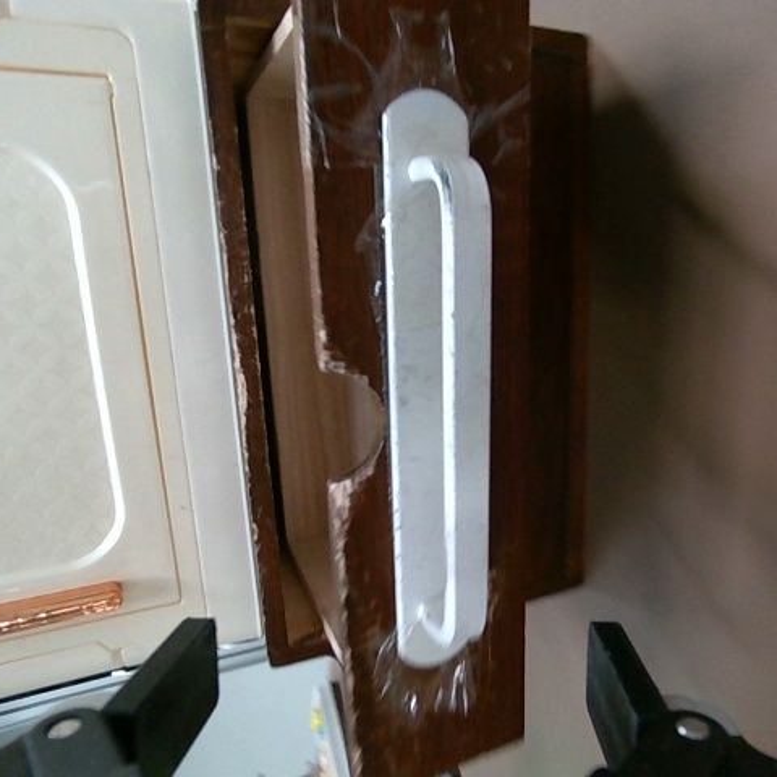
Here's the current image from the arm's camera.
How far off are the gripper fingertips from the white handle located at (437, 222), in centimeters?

11.3 cm

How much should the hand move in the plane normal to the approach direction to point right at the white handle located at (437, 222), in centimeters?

1.0 cm to the right / 10.0 cm up

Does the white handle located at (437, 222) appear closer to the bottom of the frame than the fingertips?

no

